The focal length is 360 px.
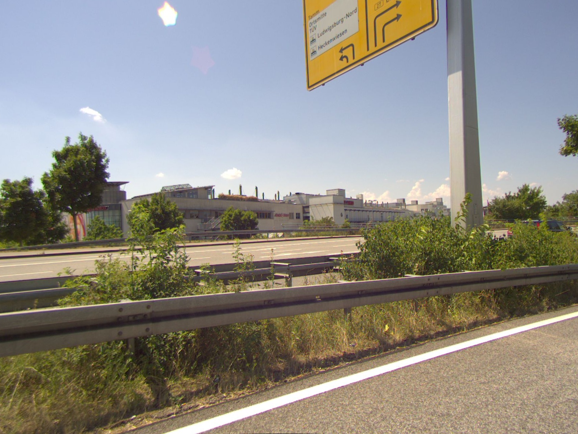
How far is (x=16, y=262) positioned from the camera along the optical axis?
1286cm

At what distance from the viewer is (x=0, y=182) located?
1137 inches

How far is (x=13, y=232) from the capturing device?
2826cm

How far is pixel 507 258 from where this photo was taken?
21.3ft

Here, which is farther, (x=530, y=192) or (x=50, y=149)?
(x=530, y=192)

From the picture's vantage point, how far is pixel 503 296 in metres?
6.10

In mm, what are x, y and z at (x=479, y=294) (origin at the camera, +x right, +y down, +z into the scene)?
(3246, 1279, 6107)

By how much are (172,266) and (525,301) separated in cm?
608

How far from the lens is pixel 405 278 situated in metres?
4.81

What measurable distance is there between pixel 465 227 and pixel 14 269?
12.5 m

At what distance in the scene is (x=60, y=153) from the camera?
25257 millimetres

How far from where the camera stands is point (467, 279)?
5650mm

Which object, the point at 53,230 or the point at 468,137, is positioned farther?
the point at 53,230

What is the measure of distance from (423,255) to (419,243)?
22 cm

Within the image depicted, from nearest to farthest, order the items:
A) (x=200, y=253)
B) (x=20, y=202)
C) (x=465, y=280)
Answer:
(x=465, y=280) < (x=200, y=253) < (x=20, y=202)

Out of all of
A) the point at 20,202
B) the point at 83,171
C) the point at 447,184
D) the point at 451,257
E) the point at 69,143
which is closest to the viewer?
the point at 451,257

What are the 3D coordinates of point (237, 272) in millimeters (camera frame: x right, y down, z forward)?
(-632, 652, 4351)

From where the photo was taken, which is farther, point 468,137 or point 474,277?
point 468,137

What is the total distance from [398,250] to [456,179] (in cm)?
241

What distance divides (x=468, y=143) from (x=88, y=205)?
25339 mm

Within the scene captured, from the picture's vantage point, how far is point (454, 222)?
7.28 metres

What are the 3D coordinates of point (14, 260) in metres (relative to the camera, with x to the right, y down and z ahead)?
(-10.80, 1.63, 13.83)

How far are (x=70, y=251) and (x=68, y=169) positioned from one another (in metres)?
9.17
